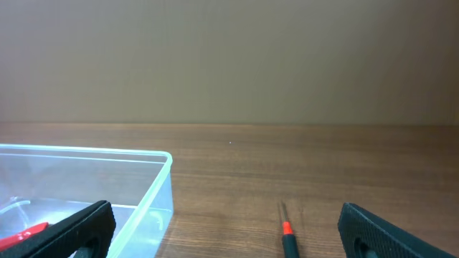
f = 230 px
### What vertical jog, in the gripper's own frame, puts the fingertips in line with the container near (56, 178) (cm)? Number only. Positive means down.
15.1

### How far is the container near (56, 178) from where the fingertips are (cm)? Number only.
38.0

